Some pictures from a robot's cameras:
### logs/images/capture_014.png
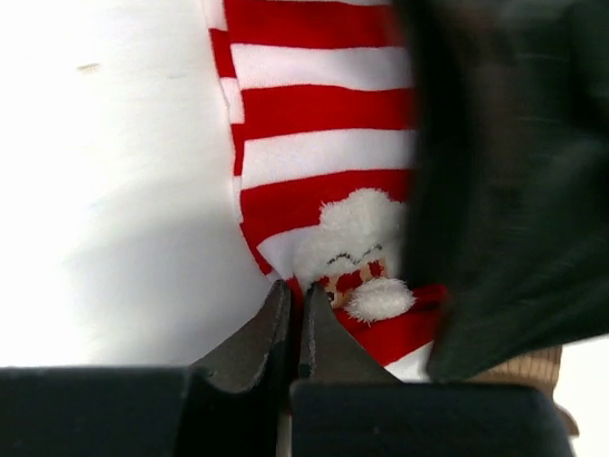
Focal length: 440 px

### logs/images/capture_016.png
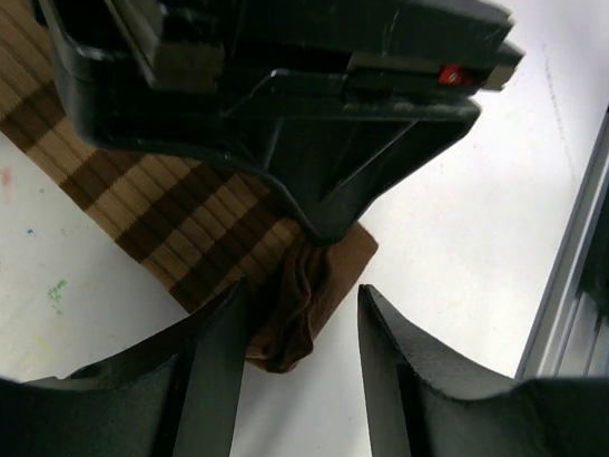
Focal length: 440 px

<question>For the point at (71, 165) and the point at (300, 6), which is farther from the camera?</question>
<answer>The point at (71, 165).</answer>
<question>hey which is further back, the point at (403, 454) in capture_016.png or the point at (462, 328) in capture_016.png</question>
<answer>The point at (462, 328) in capture_016.png.</answer>
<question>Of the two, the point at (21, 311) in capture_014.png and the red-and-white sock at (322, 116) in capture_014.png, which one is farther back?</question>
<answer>The red-and-white sock at (322, 116) in capture_014.png.</answer>
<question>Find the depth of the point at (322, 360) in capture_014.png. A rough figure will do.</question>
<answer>~8cm.</answer>
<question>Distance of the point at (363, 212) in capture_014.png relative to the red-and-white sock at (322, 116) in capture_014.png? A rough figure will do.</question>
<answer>~4cm.</answer>
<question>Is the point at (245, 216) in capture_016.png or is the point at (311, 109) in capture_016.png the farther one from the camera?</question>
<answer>The point at (245, 216) in capture_016.png.</answer>
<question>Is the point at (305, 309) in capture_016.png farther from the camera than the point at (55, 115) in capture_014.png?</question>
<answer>Yes.</answer>
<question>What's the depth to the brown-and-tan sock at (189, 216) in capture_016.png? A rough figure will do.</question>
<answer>~16cm.</answer>
